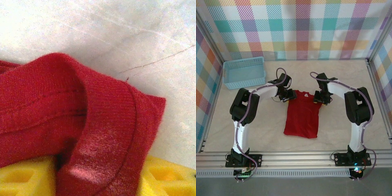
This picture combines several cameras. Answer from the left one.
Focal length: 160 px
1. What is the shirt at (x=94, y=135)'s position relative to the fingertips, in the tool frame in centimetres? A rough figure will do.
Right 0 cm, up 3 cm, back 2 cm.
